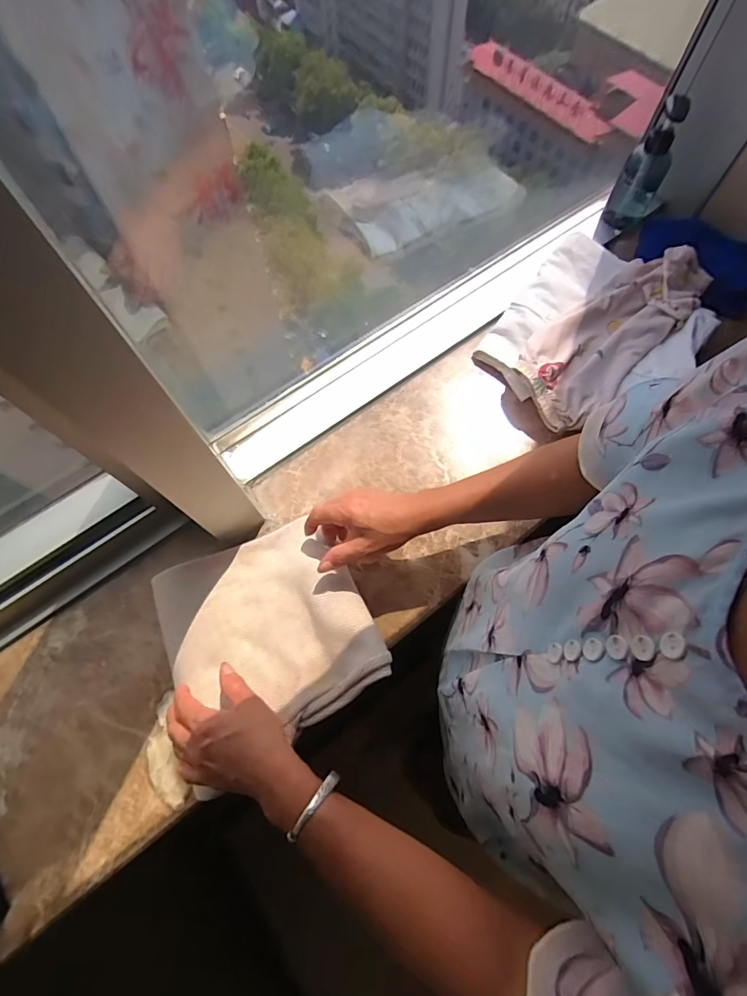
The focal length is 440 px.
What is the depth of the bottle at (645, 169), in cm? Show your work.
Edge pixels: (674, 94), (612, 239)
Physical size ~ 25.2 cm
Size in the image = sqrt((674 - 612)**2 + (239 - 94)**2) = 158 px
Distance from the camera = focal length * physical size / size in the image = 440 * 25.2 / 158 = 70.2 cm
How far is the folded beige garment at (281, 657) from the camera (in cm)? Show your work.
Edge pixels: (149, 777), (383, 638)
Physical size ~ 30.7 cm
Size in the image = sqrt((383 - 149)**2 + (777 - 638)**2) = 272 px
Distance from the camera = focal length * physical size / size in the image = 440 * 30.7 / 272 = 49.7 cm
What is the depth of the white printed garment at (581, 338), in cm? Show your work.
Edge pixels: (476, 366), (694, 249)
Physical size ~ 37.2 cm
Size in the image = sqrt((694 - 476)**2 + (366 - 249)**2) = 247 px
Distance from the camera = focal length * physical size / size in the image = 440 * 37.2 / 247 = 66.3 cm
